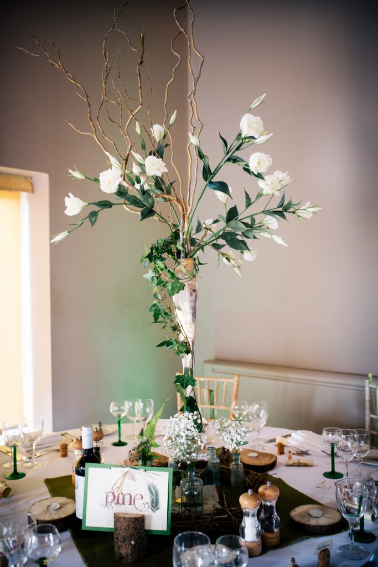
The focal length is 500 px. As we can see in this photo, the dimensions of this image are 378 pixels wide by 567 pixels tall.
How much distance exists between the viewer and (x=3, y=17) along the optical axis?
2967 millimetres

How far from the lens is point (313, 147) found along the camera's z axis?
3.45m

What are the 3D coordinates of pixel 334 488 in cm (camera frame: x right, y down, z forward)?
(48, 68, 165)

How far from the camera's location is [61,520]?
1.37 metres

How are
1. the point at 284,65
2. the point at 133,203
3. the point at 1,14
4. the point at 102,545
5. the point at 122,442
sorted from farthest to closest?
1. the point at 284,65
2. the point at 1,14
3. the point at 122,442
4. the point at 133,203
5. the point at 102,545

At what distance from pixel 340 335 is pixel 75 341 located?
1.78m

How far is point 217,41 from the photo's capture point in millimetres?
3852

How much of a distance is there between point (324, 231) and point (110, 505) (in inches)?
101

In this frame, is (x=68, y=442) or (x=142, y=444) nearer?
(x=142, y=444)

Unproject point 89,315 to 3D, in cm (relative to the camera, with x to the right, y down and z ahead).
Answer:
(-69, 22, 346)

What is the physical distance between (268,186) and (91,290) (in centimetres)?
217

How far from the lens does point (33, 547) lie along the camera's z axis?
1.10 metres

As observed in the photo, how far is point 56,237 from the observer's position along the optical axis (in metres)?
1.64

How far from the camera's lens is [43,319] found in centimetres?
326

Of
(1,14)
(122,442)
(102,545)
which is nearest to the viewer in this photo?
(102,545)

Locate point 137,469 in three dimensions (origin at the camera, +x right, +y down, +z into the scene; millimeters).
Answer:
(-135, 488, 1311)

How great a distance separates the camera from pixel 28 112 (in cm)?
310

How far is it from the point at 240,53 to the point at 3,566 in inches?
142

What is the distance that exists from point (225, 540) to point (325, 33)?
3.31 meters

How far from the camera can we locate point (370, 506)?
4.39 feet

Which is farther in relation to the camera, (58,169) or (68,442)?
(58,169)

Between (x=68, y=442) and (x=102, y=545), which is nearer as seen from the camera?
(x=102, y=545)

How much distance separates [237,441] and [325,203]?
2285 mm
